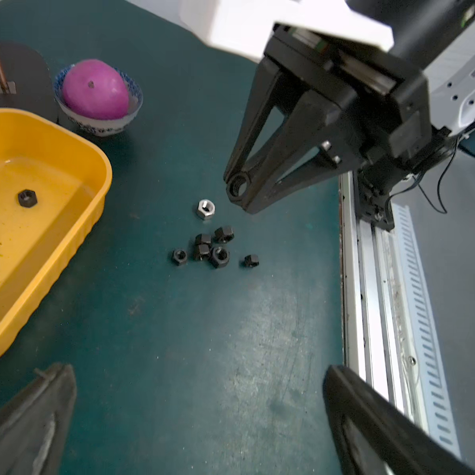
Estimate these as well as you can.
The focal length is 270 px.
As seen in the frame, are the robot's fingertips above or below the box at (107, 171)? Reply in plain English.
The robot's fingertips appear below the box at (107, 171) in the frame.

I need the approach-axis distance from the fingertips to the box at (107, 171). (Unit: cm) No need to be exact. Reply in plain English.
The gripper's remaining advance to be level with the box at (107, 171) is 22 cm.

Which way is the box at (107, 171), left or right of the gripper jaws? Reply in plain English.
The box at (107, 171) lies to the gripper's left.

